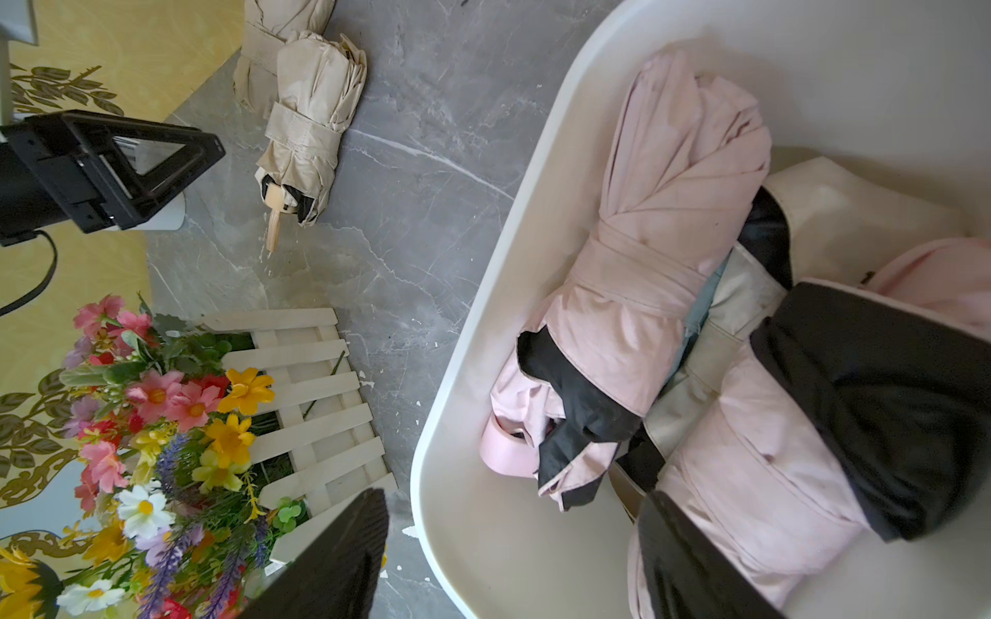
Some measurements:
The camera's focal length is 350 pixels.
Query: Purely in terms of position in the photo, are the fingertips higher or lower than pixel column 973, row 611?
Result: Higher.
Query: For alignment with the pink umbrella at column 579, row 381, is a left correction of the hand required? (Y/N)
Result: N.
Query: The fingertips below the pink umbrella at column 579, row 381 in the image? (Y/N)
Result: Y.
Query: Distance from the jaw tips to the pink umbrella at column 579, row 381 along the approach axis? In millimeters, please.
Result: 53 mm.
